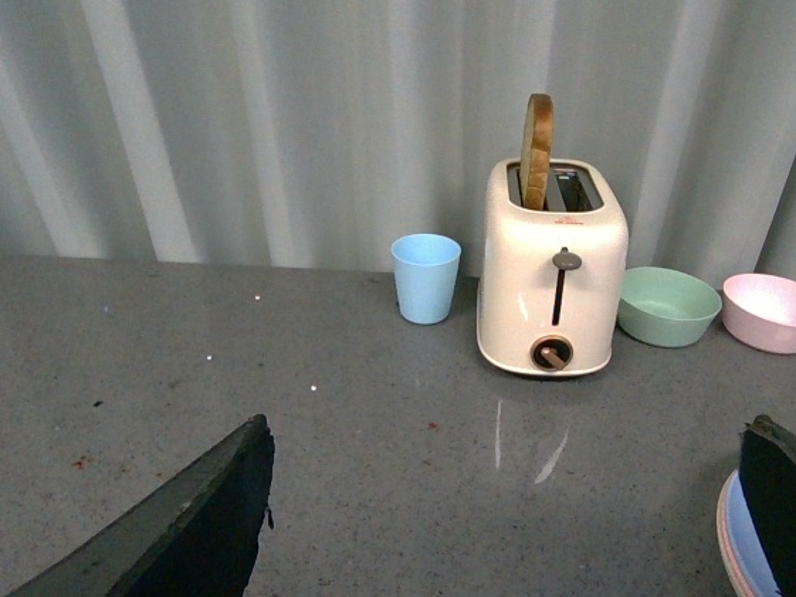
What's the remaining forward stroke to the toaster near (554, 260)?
Around 35.8 centimeters
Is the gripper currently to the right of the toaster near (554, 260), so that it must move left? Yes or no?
No
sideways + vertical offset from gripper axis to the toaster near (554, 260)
7.6 centimeters right / 12.6 centimeters down
